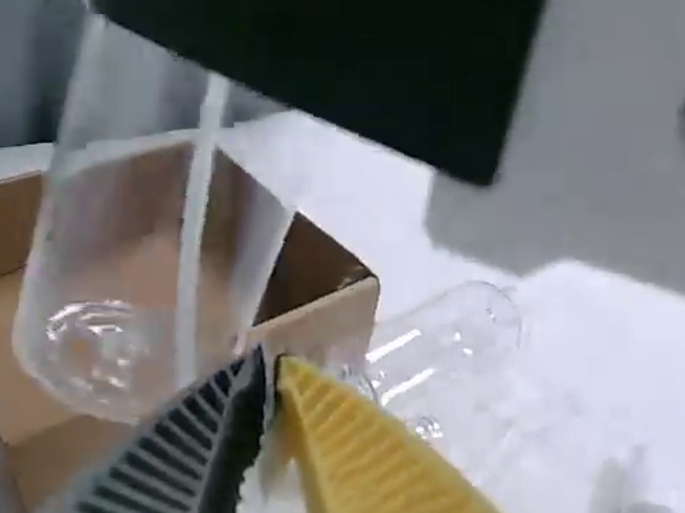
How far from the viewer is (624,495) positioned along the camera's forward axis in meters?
0.257

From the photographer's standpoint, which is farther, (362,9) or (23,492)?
(23,492)

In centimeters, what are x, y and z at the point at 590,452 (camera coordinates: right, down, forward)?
(10.2, 8.1, 27.2)

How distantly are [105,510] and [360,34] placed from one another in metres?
0.068

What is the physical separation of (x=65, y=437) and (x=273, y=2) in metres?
0.172

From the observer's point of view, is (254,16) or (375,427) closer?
(254,16)

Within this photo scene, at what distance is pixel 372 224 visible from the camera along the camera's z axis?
0.398 metres

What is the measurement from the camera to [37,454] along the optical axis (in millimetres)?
195

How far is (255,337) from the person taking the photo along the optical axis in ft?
0.790

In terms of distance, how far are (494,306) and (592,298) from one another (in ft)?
0.193

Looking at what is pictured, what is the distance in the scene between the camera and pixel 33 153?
42.3 cm

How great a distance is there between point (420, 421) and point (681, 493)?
10.4 centimetres

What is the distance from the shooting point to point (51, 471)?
0.661 ft

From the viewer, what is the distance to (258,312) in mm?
321

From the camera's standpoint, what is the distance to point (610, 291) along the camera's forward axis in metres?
0.368

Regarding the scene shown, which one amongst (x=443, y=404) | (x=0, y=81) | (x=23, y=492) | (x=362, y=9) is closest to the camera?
(x=362, y=9)

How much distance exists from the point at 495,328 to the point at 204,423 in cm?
24.8

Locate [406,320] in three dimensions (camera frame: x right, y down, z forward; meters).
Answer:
(0.032, 0.033, 0.325)

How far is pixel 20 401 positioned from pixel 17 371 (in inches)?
0.66

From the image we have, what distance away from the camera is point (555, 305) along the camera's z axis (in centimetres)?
35.1

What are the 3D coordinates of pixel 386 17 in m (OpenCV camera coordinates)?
(0.005, -0.026, 0.069)

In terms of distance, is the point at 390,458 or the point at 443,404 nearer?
the point at 390,458

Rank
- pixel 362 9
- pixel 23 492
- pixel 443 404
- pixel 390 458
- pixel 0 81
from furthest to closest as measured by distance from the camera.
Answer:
1. pixel 0 81
2. pixel 443 404
3. pixel 23 492
4. pixel 390 458
5. pixel 362 9
